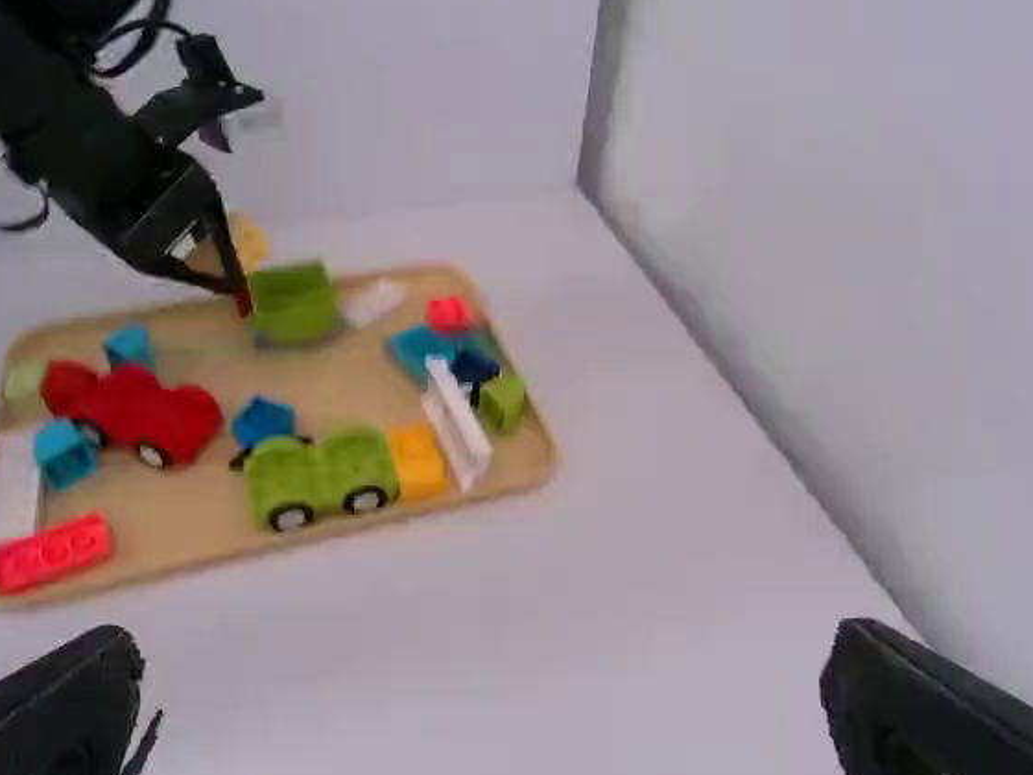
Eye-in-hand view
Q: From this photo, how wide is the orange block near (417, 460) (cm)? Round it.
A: Just about 4 centimeters.
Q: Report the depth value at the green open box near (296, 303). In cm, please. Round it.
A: 58 centimeters from the camera.
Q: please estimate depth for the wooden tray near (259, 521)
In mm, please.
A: About 455 millimeters from the camera.
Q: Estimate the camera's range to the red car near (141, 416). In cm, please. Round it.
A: It's about 49 centimeters away.
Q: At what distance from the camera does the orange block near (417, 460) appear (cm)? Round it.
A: Depth: 49 centimeters.
